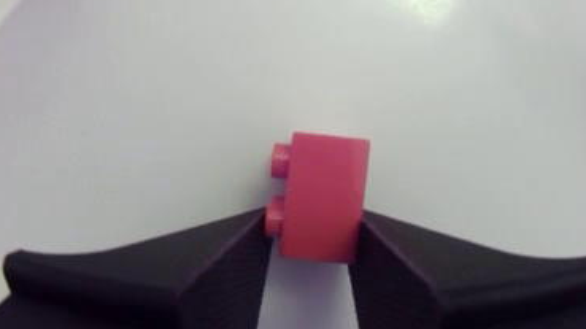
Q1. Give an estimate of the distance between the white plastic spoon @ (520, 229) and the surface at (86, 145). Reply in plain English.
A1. I don't see any white plastic spoon in this image.

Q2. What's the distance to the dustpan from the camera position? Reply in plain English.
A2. This photo doesn't show any dustpan.

Q3. How much distance separates the camera from the surface at (402, 116)? Reply in plain English.
A3. I'd say 4.6 inches.

